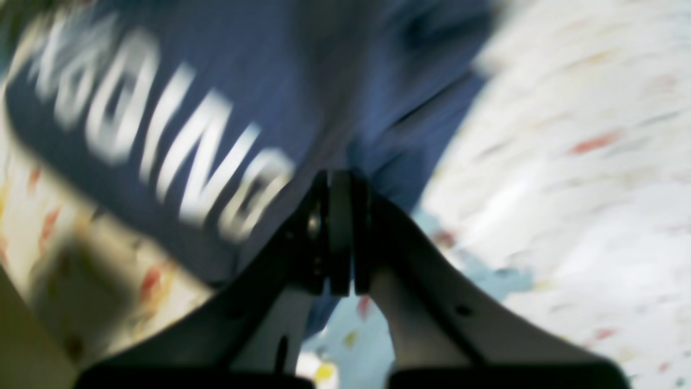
What's the camera's distance to the point at 68,74? [centimeters] Round it. Write numbers in words.
Twenty-one centimetres.
What's the 3D distance the point at 551,165 to the point at 598,316? [centimeters] Round it. Write numbers in words.
Ten centimetres.
Need the farther of the point at 87,59 and the point at 598,316 from the camera.
The point at 87,59.
Is the camera closer to the point at 507,183 than to the point at 79,250? Answer yes or no.
Yes.
